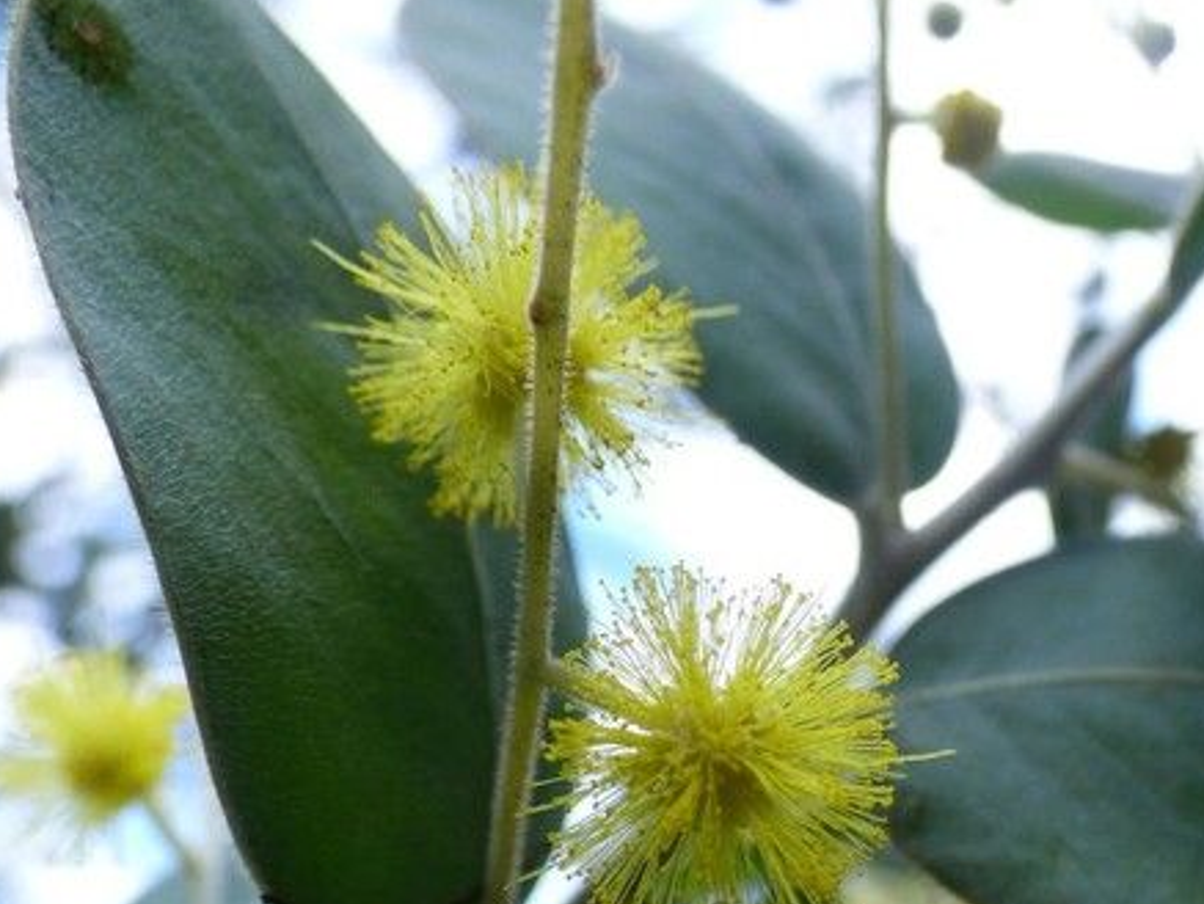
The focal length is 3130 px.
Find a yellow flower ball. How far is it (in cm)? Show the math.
Location: (489, 343)
Opposite edges: (340, 332), (692, 337)
Size in the image = √((692 − 340)² + (337 − 332)²) = 352 px
True size ≈ 1.1 cm
Depth = focal length × true size ÷ size in the image = 3130 × 1.1 ÷ 352 = 9.8 cm
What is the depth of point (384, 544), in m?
0.10
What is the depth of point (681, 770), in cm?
9.3
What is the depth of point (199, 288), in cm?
9.2
